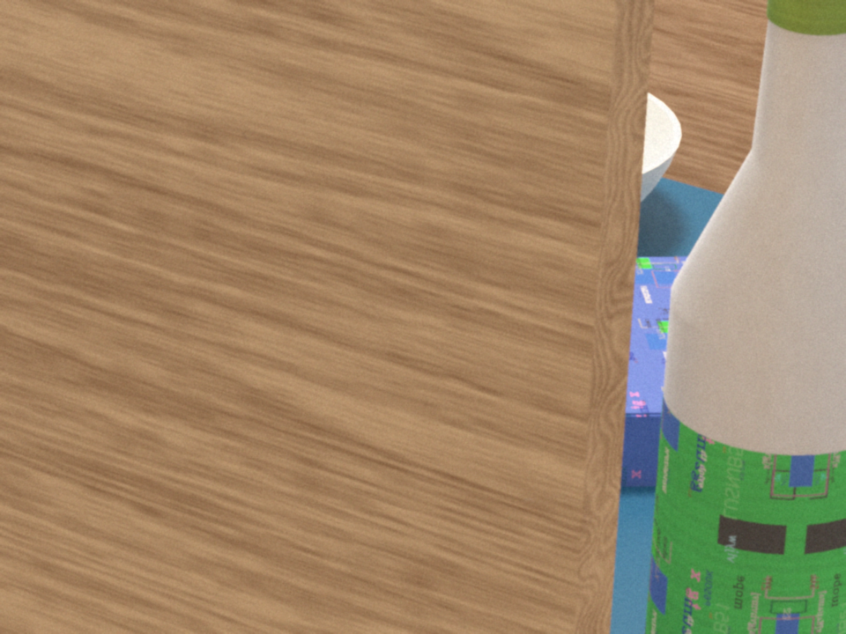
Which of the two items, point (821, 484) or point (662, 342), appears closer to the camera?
point (821, 484)

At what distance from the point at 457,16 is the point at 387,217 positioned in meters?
0.060

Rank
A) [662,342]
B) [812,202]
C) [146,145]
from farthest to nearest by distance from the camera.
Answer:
[662,342], [812,202], [146,145]

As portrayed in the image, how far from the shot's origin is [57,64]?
100.2cm

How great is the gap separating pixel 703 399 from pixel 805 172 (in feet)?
0.266

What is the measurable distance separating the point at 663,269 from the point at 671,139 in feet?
0.359

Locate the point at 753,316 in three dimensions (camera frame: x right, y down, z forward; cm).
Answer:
(10.4, 0.0, 122.5)

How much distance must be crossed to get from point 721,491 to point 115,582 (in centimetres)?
26.3

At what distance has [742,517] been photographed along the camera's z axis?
1252 millimetres

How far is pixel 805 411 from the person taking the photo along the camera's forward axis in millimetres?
1232

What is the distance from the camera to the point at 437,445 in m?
0.982

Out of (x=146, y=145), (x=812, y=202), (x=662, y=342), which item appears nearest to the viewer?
(x=146, y=145)

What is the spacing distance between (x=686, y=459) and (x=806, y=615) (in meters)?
0.065

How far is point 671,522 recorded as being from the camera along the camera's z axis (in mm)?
1274

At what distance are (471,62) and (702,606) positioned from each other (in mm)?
381

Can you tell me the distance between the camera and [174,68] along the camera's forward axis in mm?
982

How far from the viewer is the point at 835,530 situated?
4.122 feet

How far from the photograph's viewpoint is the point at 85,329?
1031 mm

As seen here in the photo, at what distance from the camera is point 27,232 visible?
102.9cm

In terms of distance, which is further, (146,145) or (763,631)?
(763,631)

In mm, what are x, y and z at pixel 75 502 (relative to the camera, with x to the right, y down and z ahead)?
(-94, 50, 1057)

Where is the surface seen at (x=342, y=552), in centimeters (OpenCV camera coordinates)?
(-2.1, 6.1, 101.3)
